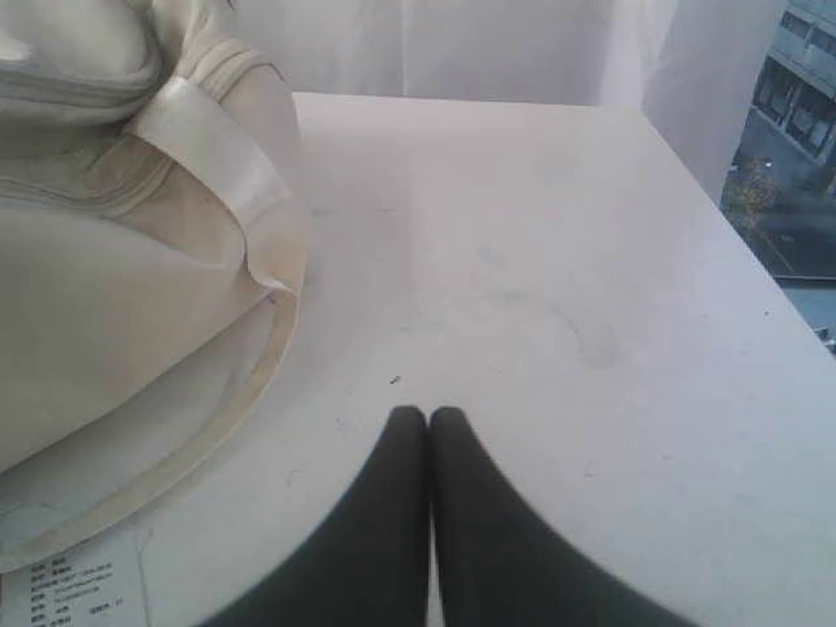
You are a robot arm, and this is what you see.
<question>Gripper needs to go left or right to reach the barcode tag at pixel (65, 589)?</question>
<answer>left</answer>
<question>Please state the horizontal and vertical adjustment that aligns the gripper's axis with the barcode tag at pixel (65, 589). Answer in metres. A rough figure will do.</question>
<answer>left by 0.14 metres / down by 0.12 metres</answer>
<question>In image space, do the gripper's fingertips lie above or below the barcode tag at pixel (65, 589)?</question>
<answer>above</answer>
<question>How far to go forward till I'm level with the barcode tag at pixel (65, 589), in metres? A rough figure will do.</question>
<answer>0.10 metres</answer>
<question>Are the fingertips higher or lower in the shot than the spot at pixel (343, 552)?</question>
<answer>higher</answer>
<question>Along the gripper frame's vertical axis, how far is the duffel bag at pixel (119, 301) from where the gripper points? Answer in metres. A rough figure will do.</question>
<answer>down by 0.03 metres</answer>
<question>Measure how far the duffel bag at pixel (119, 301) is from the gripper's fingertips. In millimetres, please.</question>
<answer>198 millimetres</answer>
